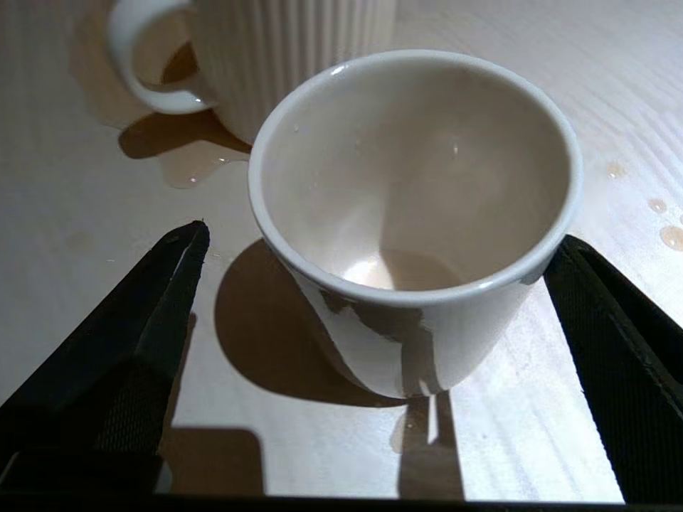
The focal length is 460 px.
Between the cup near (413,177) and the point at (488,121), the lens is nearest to the point at (488,121).
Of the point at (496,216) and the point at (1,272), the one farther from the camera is the point at (1,272).
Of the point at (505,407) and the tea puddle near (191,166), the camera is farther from the tea puddle near (191,166).
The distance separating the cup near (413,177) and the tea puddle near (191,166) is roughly 12.5 centimeters.
